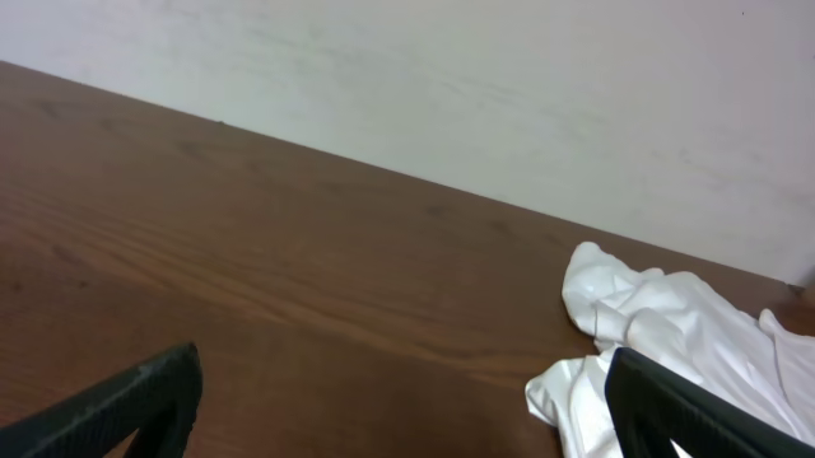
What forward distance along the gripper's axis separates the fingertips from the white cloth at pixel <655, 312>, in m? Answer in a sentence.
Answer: Along the tool axis, the white cloth at pixel <655, 312> sits beyond the tool tip by 0.256 m.
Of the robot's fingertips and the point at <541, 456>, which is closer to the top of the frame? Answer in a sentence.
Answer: The robot's fingertips are nearer the top of the frame than the point at <541, 456>.
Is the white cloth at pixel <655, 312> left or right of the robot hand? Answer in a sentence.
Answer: Compared with the jaws, the white cloth at pixel <655, 312> is off to the right.
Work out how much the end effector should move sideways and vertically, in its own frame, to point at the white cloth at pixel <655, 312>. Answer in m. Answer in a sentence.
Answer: In the gripper's frame, pointing the fingers straight at the white cloth at pixel <655, 312> calls for a shift of 0.240 m to the right and 0.168 m down.
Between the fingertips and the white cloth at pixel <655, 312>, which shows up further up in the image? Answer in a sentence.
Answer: The white cloth at pixel <655, 312> is further up in the image.
